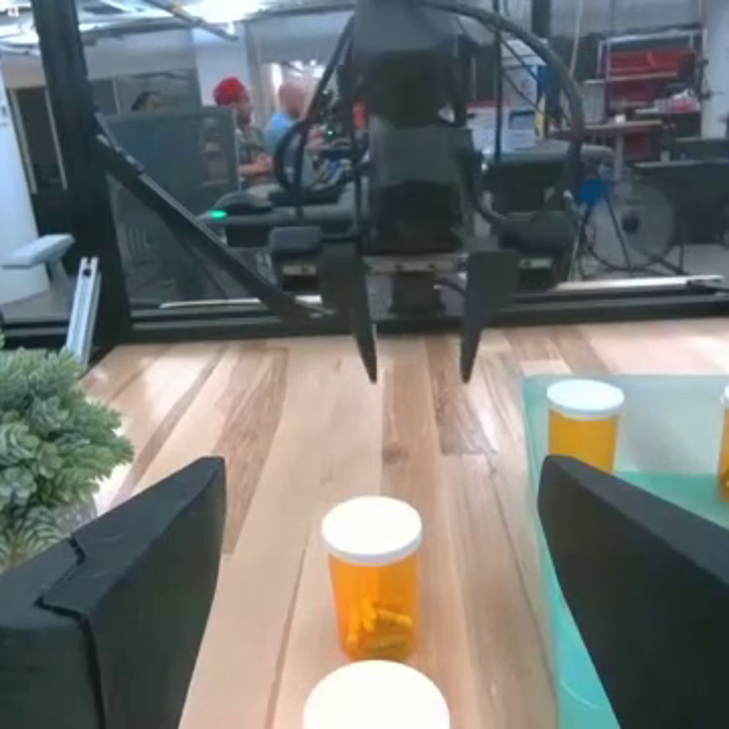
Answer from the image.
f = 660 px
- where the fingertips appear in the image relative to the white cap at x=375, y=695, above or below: Above.
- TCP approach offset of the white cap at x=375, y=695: 6.7 centimetres.
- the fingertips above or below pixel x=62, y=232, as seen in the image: Below.
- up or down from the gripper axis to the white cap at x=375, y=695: Down.
